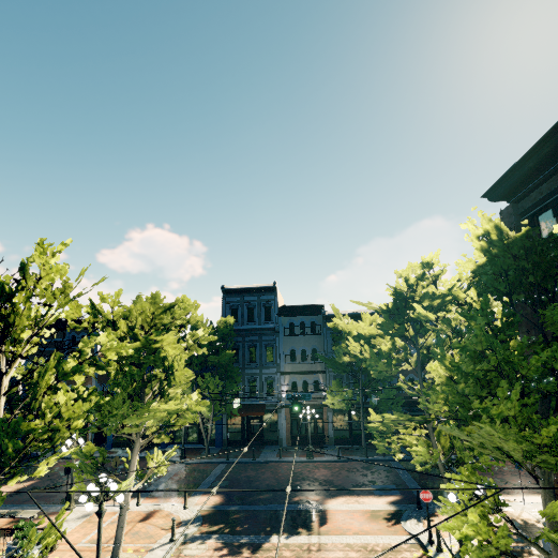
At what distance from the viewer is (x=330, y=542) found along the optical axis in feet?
43.7

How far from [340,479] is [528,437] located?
16840 millimetres

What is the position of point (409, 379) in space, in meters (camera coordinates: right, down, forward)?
(11.47, 8.96, 29.57)

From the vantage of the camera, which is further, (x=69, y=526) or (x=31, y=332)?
(x=69, y=526)

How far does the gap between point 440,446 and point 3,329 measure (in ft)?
50.7

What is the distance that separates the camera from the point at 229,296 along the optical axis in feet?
107

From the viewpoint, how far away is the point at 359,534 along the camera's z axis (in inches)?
544

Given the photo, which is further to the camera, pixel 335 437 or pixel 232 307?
pixel 232 307

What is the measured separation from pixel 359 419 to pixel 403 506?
12553 mm

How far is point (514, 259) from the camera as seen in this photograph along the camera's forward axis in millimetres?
7912

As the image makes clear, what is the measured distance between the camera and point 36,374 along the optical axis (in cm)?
838

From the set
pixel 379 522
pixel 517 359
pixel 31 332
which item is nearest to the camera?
pixel 517 359

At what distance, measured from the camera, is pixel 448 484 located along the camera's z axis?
8.93m

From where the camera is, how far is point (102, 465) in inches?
513

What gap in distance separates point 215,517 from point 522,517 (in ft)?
45.5

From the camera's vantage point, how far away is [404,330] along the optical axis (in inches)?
553

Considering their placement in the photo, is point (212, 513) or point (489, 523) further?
point (212, 513)

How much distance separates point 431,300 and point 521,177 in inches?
221

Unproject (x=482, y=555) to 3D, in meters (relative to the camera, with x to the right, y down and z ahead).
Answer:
(4.46, 6.08, 7.18)

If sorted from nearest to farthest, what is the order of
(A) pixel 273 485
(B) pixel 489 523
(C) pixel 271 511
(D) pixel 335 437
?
(B) pixel 489 523 → (C) pixel 271 511 → (A) pixel 273 485 → (D) pixel 335 437

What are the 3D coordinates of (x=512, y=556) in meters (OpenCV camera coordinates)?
(5.12, 6.11, 7.17)

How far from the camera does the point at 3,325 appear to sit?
747 centimetres

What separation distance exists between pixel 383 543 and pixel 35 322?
14.7 m
